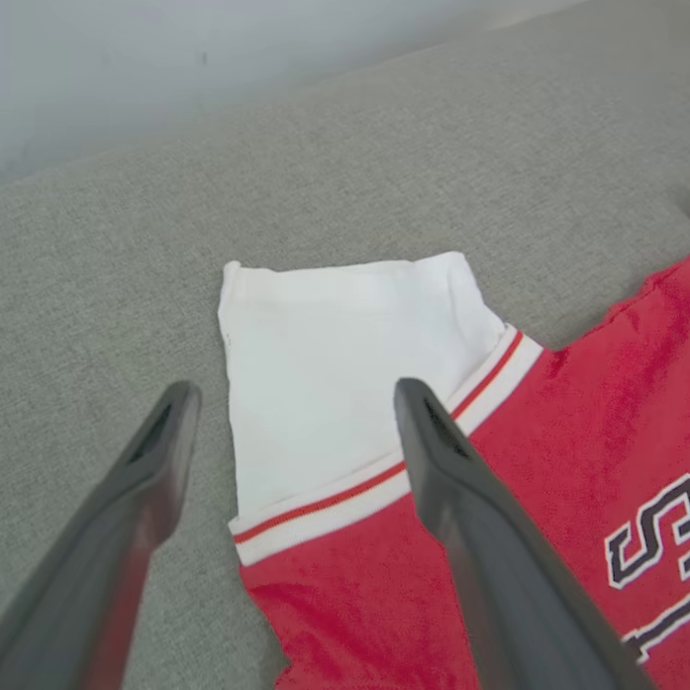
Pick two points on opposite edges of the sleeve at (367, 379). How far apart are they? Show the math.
Real span ≈ 11.0 cm
Edge pixels: (228, 394), (476, 369)
Apparent span = sqrt((476 - 228)^2 + (394 - 369)^2) = 249 px
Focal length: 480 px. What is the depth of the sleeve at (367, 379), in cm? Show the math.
Depth = focal length * real span / apparent span = 480 * 11.0 / 249 = 21.2 cm
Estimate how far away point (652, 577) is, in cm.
19.5
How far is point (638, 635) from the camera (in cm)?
18.6
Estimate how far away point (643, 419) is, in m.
0.220
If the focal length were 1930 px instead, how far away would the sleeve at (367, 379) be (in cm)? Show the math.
Depth = focal length * real span / apparent span = 1930 * 11.0 / 249 = 85.3 cm
